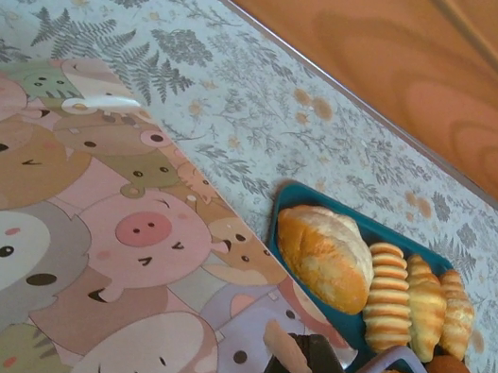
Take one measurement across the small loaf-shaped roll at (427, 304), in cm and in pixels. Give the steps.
Physical size ≈ 13.8 cm
Edge pixels: (424, 261), (431, 359)
Size in the image = √((431 - 424)² + (359 - 261)²) = 98 px
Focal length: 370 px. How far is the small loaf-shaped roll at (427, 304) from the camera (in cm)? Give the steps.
Distance from the camera = focal length × physical size / size in the image = 370 × 13.8 / 98 = 52.1 cm
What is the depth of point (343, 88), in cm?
62.7
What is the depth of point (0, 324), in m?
0.16
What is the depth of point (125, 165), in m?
0.23
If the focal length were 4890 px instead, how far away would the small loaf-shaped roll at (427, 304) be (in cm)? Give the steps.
Distance from the camera = focal length × physical size / size in the image = 4890 × 13.8 / 98 = 688.6 cm
